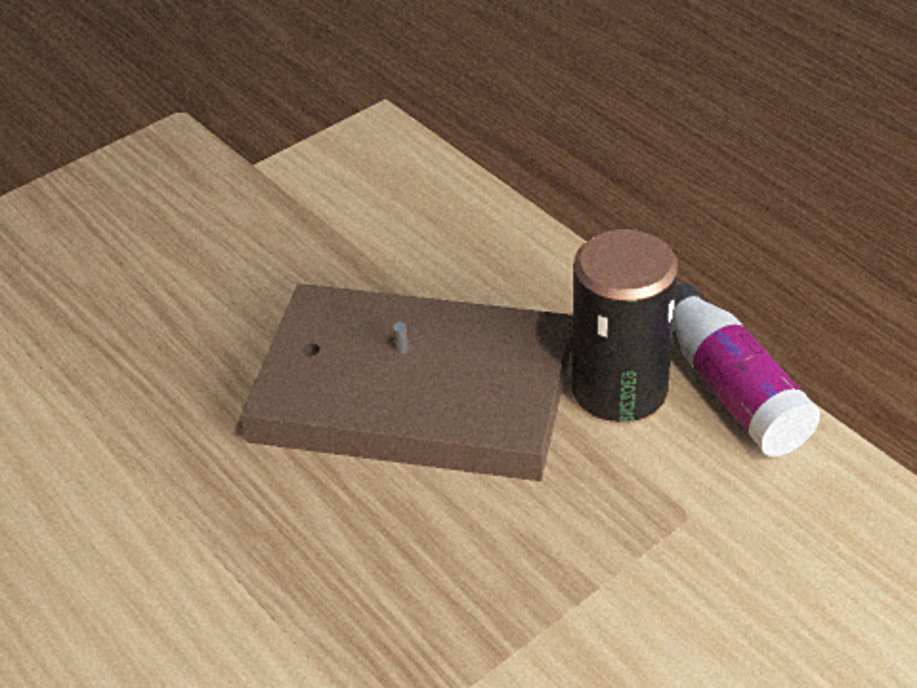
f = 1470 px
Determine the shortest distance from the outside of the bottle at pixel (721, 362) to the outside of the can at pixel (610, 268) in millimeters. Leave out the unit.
14
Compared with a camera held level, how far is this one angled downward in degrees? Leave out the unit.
45
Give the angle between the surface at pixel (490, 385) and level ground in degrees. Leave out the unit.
0
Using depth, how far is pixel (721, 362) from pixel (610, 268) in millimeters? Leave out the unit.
113
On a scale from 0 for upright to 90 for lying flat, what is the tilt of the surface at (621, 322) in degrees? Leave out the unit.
0
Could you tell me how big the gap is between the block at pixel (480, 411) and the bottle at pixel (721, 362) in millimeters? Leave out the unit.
62
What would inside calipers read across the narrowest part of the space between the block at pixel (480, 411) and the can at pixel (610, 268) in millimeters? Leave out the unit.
6
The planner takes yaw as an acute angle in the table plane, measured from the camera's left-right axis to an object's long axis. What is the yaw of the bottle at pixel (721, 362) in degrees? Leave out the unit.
65
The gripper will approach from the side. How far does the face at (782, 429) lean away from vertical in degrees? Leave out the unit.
1
